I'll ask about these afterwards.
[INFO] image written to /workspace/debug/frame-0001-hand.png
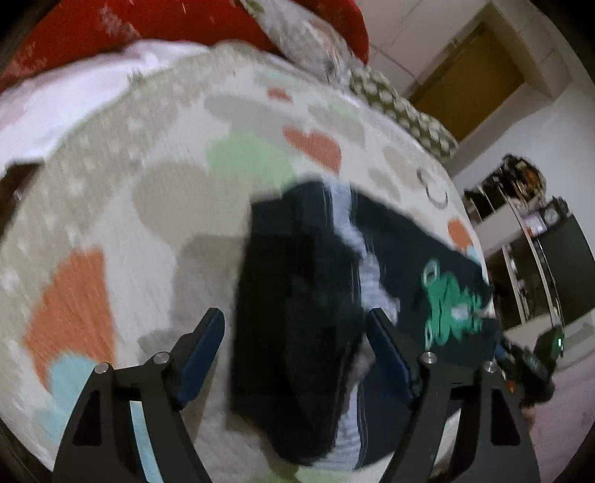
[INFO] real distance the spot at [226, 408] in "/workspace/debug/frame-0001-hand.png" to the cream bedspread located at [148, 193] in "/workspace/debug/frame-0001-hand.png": 16.3 cm.
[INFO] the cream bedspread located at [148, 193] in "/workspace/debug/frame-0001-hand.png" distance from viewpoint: 14.9 cm.
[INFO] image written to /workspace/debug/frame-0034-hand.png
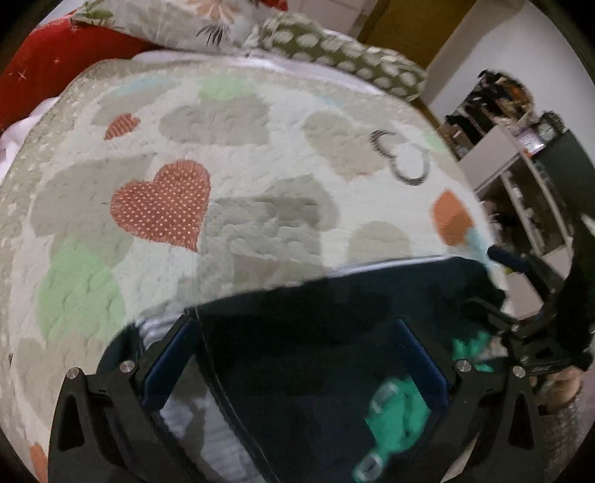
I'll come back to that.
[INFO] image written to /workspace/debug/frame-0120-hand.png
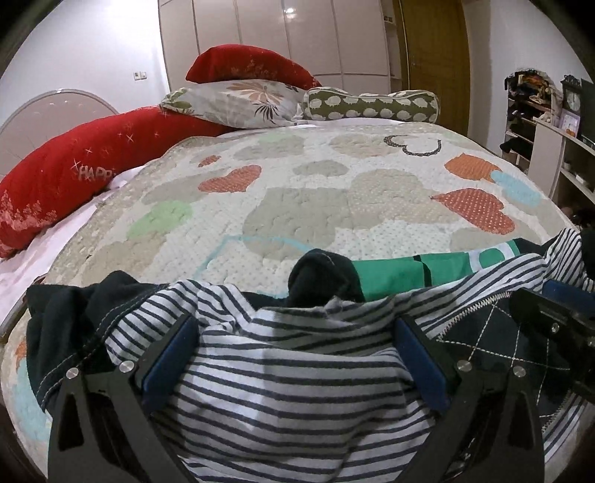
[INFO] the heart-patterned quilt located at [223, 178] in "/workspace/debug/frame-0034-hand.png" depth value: 18.6 cm.
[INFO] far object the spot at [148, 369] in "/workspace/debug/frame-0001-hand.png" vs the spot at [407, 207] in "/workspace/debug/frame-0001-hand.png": The spot at [407, 207] in "/workspace/debug/frame-0001-hand.png".
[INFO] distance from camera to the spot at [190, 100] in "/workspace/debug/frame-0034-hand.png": 21.2 cm.
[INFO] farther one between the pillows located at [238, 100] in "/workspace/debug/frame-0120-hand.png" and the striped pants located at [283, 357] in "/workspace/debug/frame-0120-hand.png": The pillows.
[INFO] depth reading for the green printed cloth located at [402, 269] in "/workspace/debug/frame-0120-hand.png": 11.1 cm.
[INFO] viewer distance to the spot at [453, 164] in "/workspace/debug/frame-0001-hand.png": 236.6 cm.
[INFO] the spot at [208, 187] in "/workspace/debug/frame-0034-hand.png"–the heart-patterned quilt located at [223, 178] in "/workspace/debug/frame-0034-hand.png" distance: 1.6 cm.
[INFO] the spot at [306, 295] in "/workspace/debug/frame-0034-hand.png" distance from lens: 15.2 cm.
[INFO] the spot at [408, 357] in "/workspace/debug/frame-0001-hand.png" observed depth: 7.1 cm.
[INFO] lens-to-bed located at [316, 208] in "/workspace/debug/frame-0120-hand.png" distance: 20.3 cm.
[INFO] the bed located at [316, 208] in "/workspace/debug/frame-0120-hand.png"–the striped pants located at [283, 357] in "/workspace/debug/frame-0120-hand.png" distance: 14.7 cm.
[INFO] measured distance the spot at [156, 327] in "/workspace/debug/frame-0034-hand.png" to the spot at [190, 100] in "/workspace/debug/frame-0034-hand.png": 25.1 cm.
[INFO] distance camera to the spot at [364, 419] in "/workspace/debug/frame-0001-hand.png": 12.2 cm.
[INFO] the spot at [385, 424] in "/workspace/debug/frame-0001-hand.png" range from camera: 12.5 cm.
